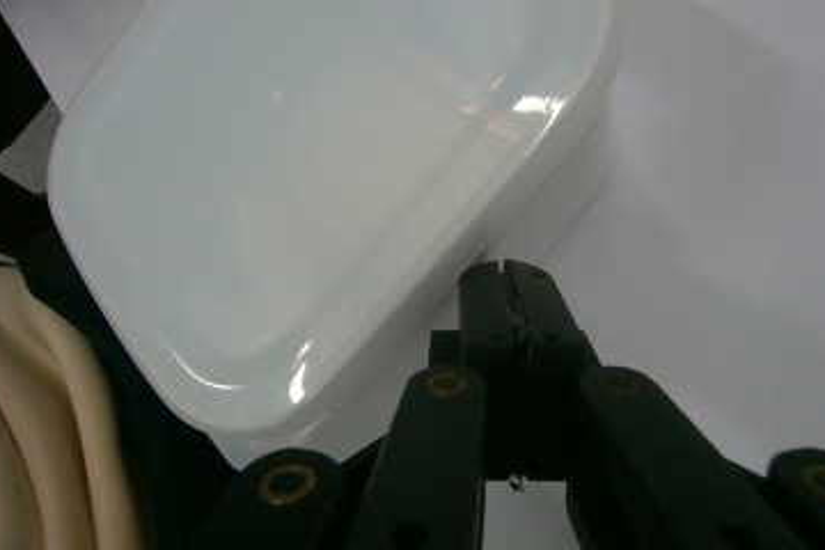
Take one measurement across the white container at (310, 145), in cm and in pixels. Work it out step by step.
Real span ≈ 16.8 cm
Opposite edges: (58, 226), (564, 226)
Apparent span = 564 - 58 = 506 px
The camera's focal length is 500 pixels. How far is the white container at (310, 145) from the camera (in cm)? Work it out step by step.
Depth = focal length × real span / apparent span = 500 × 16.8 / 506 = 16.6 cm
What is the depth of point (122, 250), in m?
0.161
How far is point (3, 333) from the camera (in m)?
0.295
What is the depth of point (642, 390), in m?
0.071
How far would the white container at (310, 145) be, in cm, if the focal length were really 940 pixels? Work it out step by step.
Depth = focal length × real span / apparent span = 940 × 16.8 / 506 = 31.2 cm
